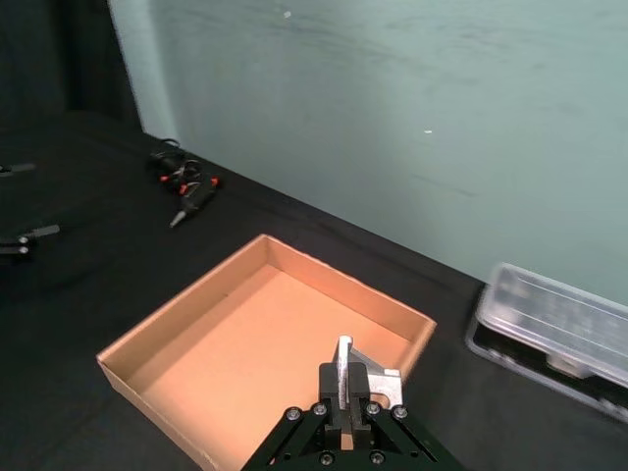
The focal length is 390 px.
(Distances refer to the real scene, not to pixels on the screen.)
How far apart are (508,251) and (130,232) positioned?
61.9 cm

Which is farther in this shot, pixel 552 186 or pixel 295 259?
pixel 552 186

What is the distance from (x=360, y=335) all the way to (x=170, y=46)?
88.9 cm

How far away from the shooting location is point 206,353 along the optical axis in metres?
0.35

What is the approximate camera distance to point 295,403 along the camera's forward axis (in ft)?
1.04

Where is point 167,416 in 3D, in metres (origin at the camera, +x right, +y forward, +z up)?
(-0.115, 0.302, -0.142)

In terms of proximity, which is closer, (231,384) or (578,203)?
(231,384)

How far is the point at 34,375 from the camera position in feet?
1.05

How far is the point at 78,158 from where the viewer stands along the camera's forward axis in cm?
59.9

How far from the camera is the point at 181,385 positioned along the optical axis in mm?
323

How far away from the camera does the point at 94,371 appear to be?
1.080ft

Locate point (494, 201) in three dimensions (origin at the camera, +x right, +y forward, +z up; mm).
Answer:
(311, 663, 60)

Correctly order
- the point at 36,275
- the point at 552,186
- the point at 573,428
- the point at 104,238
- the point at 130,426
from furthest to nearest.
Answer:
the point at 552,186 → the point at 104,238 → the point at 36,275 → the point at 573,428 → the point at 130,426

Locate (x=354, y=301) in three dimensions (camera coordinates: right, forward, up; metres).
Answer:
(0.042, 0.393, -0.066)

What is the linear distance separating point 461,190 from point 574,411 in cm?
42.8

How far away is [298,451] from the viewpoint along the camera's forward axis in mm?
115

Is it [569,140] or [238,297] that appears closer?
[238,297]

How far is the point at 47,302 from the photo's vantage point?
382 millimetres

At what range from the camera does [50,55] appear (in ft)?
2.59

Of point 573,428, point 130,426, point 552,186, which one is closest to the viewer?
point 130,426

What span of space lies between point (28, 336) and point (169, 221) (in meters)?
0.20

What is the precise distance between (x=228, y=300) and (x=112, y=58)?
0.80 metres

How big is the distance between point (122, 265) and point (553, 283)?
1.491 ft
